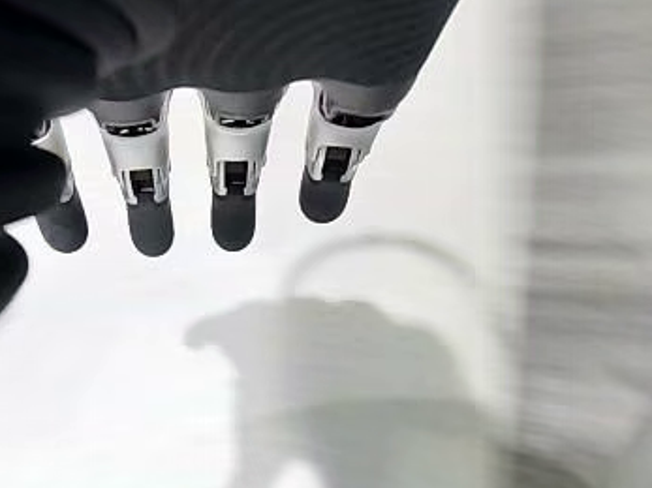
### Along the viewing direction, how far away is the point at (273,440), in cm?
The point at (273,440) lies at roughly 29 cm from the camera.

### Distance of the point at (265,338) from the lens, in cm?
The point at (265,338) has a depth from the camera of 30 cm.

### how far away is the point at (643,314) from the camera in this shot
Use cm.
The scene depth at the point at (643,314) is 31 cm.

